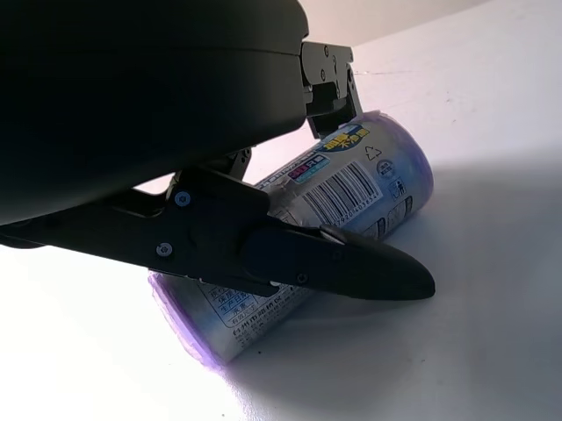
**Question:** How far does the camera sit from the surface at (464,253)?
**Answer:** 13.9 cm.

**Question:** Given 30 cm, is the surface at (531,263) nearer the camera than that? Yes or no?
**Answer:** Yes.

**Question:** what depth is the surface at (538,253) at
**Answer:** 12.7 cm.

